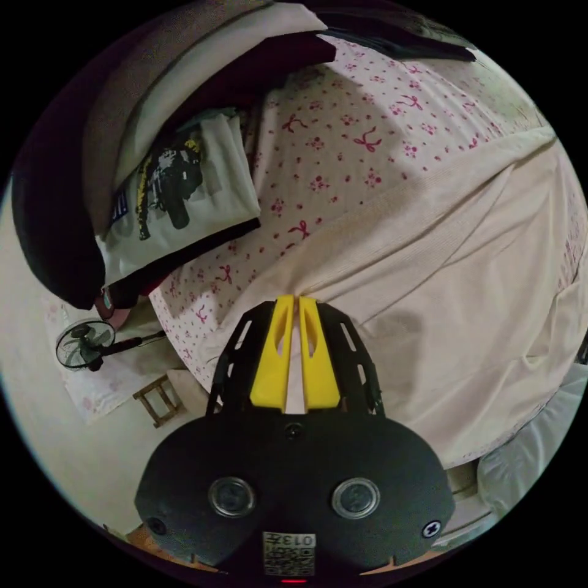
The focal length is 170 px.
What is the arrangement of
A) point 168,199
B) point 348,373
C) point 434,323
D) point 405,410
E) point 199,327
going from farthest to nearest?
point 199,327, point 405,410, point 434,323, point 168,199, point 348,373

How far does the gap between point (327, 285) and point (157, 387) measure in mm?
1269

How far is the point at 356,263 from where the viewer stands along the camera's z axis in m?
0.13

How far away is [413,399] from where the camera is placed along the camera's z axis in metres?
0.14

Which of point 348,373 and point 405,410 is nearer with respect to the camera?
point 348,373

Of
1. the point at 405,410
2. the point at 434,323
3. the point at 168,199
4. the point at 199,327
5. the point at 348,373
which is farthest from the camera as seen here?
the point at 199,327

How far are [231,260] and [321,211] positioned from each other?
0.10 meters

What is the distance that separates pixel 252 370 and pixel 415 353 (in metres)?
0.14

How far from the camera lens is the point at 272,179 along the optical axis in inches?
5.47

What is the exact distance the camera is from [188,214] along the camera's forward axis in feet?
0.34

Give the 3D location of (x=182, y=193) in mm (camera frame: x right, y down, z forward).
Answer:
(-83, -77, 95)

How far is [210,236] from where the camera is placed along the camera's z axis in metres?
0.13

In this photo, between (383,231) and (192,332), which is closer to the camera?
(383,231)

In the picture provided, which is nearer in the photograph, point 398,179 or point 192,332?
point 398,179

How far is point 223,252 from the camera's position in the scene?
0.582 ft

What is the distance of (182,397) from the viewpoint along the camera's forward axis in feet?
2.83

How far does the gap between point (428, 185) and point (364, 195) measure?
56 millimetres

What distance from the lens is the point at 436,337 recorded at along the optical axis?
0.390ft

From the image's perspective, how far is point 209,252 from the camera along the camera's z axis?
0.607 feet

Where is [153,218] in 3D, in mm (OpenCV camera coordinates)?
(-114, -64, 99)

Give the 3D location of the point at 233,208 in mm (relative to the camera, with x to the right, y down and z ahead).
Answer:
(-44, -62, 105)

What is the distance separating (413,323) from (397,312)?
0.68 inches
